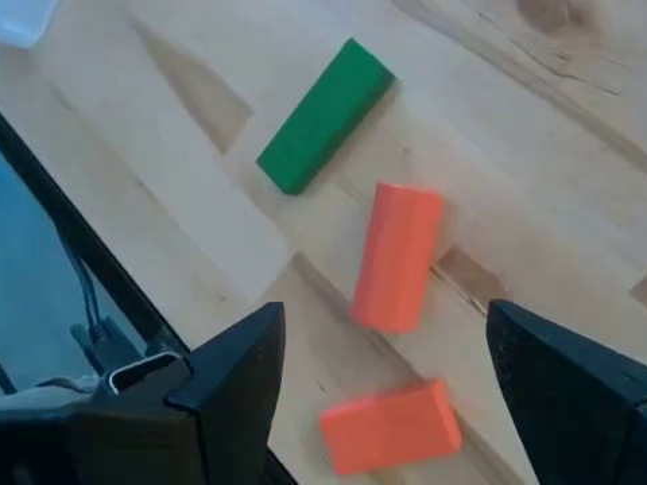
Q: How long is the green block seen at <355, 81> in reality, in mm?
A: about 75 mm
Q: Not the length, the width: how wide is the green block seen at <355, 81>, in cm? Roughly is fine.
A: about 3 cm
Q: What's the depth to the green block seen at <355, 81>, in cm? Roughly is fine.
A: about 20 cm
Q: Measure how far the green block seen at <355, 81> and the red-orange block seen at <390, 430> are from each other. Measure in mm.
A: about 159 mm
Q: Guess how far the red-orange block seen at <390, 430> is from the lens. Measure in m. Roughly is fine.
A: about 0.20 m
